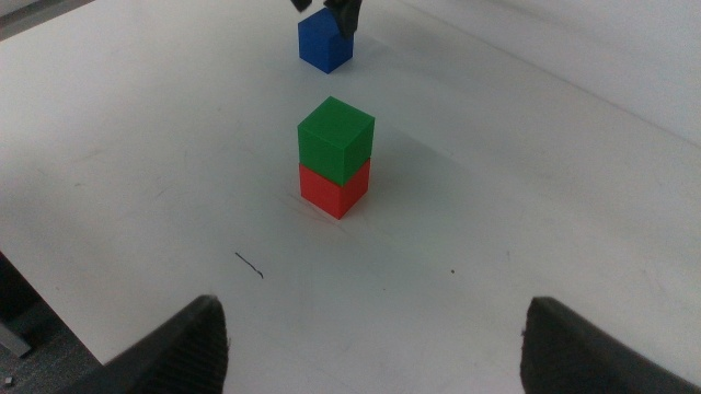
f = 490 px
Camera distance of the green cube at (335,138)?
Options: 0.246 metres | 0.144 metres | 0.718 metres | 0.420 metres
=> 0.420 metres
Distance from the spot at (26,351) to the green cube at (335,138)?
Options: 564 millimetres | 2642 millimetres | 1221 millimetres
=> 1221 millimetres
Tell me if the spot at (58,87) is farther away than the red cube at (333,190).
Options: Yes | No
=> Yes
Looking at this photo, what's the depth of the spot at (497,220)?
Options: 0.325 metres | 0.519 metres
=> 0.519 metres
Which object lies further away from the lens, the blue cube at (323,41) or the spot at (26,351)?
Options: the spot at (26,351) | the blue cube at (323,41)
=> the spot at (26,351)
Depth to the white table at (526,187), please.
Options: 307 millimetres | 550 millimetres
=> 550 millimetres
